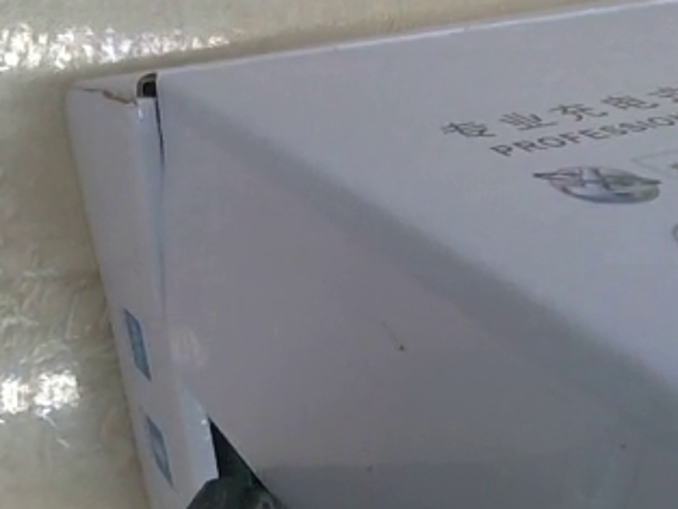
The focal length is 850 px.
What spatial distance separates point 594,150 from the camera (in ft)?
0.404

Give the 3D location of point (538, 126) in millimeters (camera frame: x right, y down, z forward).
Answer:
(30, -19, 132)

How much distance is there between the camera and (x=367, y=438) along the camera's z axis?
0.116 m

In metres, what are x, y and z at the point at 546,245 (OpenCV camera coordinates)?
(0.022, -0.001, 0.093)

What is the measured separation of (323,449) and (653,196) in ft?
0.193

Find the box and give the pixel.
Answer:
[533,332]

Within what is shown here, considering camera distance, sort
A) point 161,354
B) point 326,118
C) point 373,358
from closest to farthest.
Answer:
point 373,358
point 326,118
point 161,354

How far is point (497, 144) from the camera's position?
0.124 meters

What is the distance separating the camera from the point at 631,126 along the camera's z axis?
0.441 feet

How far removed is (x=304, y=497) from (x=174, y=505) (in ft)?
0.270

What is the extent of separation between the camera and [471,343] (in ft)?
0.298

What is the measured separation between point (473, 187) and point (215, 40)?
13.8cm

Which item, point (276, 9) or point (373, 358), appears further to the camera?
point (276, 9)

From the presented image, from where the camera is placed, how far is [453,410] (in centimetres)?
9.6

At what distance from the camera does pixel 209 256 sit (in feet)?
0.500

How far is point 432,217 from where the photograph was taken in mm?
100

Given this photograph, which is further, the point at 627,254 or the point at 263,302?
the point at 263,302
